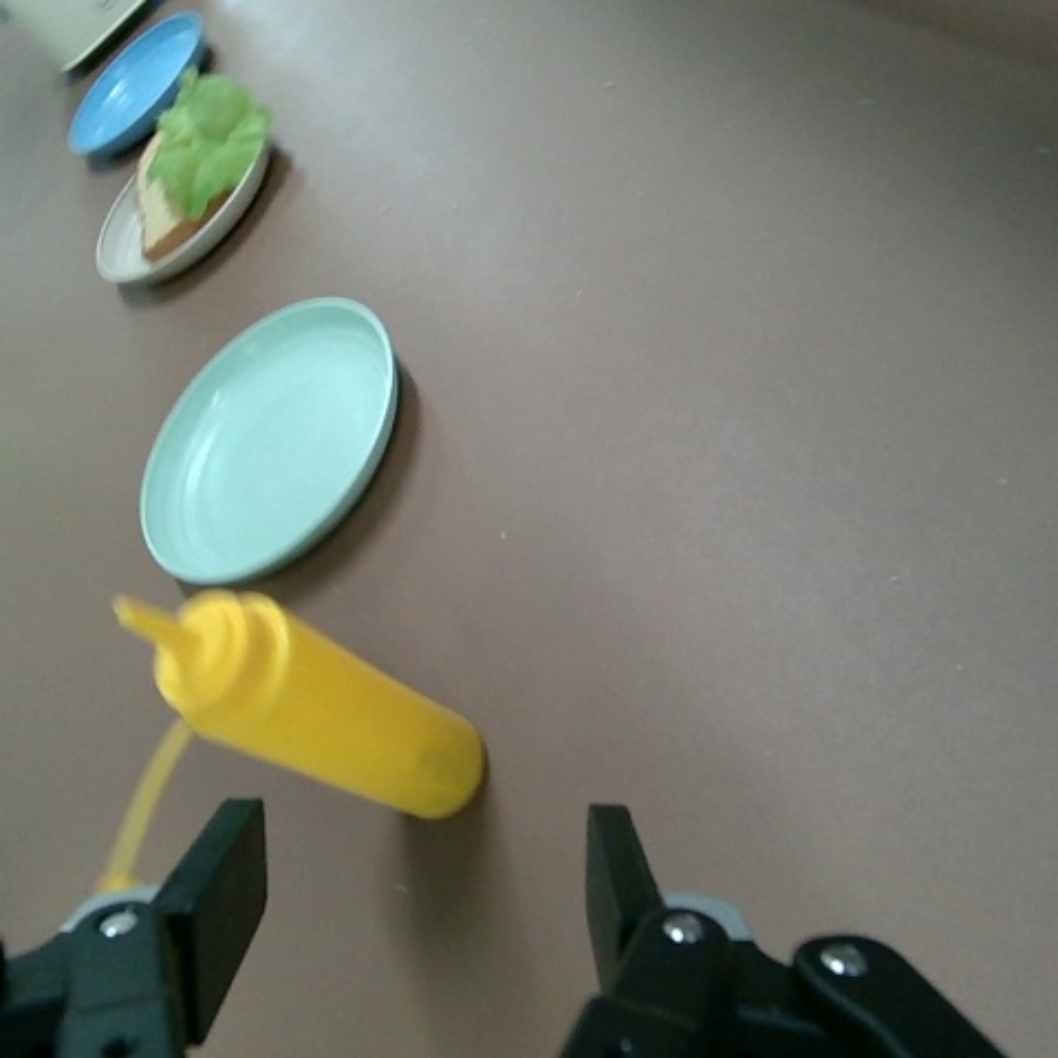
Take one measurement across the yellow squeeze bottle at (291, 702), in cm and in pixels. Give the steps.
Actual span ≈ 4.5 cm
Opposite edges: (258, 757), (329, 641)
Apparent span = √((329 - 258)² + (757 - 641)²) = 136 px
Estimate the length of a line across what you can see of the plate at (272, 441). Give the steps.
Actual span ≈ 19.6 cm
Opposite edges: (156, 559), (385, 330)
Apparent span = √((385 - 156)² + (559 - 330)²) = 324 px
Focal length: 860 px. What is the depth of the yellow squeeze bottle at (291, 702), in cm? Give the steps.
Depth = focal length × actual span / apparent span = 860 × 4.5 / 136 = 28.5 cm
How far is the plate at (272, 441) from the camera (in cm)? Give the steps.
Depth = focal length × actual span / apparent span = 860 × 19.6 / 324 = 52.0 cm
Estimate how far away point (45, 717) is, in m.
0.546
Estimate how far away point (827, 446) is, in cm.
35.6
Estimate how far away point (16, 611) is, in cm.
61.9
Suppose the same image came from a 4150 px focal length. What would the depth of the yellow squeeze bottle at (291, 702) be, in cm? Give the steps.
Depth = focal length × actual span / apparent span = 4150 × 4.5 / 136 = 137.3 cm
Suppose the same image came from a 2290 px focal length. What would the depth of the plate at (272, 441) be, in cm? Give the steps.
Depth = focal length × actual span / apparent span = 2290 × 19.6 / 324 = 138.5 cm
